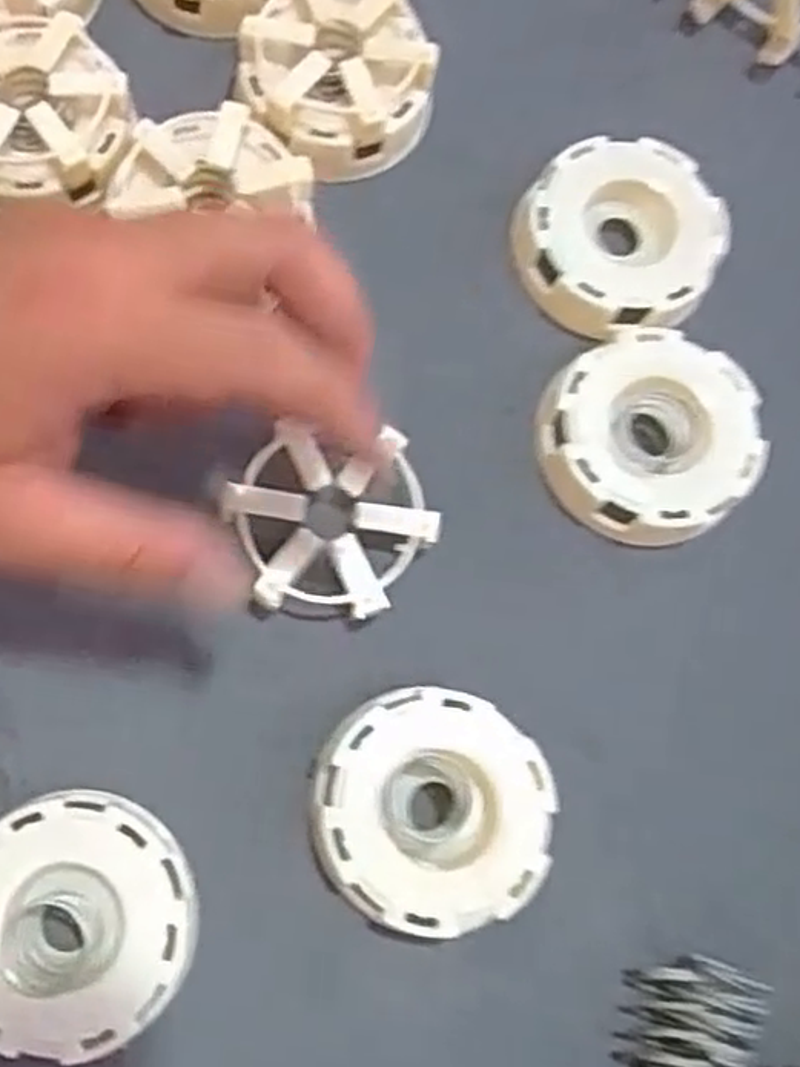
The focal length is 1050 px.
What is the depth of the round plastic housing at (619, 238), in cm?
34.8
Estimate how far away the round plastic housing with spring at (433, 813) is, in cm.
29.5
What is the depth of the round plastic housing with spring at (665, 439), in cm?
32.8
